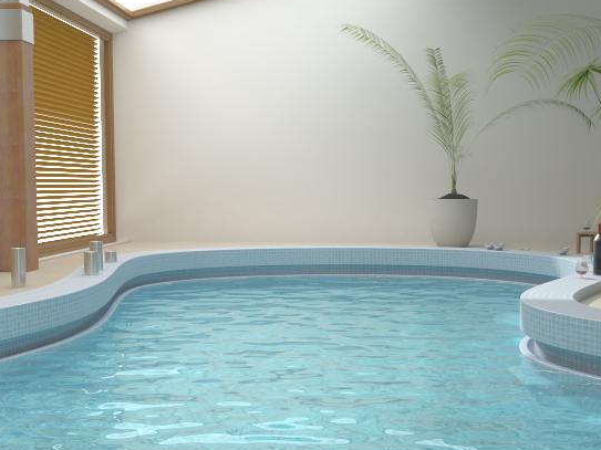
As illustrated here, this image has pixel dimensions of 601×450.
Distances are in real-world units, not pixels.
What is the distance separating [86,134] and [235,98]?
2.15 m

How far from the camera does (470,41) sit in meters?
13.9

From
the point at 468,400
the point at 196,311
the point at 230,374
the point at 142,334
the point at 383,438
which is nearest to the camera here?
the point at 383,438

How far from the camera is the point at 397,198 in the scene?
14.1 metres

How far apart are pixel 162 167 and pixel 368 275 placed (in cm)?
413

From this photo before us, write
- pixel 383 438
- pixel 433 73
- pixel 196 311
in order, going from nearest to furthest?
pixel 383 438, pixel 196 311, pixel 433 73

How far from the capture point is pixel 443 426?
4.41 meters

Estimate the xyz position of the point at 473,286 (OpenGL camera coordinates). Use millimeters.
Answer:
(1850, -664, -10433)

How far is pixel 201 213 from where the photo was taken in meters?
14.4

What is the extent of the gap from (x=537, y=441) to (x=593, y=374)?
1618 millimetres

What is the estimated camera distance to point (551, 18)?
45.3 feet

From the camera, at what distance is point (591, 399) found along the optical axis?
492 cm

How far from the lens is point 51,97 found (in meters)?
12.6

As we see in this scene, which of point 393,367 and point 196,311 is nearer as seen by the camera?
point 393,367

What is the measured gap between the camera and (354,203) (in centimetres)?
1417

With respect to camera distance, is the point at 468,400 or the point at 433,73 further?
the point at 433,73

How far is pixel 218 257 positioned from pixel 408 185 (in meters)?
3.74

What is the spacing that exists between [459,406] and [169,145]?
10.1 m

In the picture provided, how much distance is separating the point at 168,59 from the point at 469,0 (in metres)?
4.37

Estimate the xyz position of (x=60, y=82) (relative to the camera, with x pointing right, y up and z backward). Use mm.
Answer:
(-3083, 1829, -12845)

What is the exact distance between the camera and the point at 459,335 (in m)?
7.07

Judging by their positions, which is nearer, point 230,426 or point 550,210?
point 230,426

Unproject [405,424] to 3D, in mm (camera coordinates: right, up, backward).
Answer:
(482, -914, -4452)
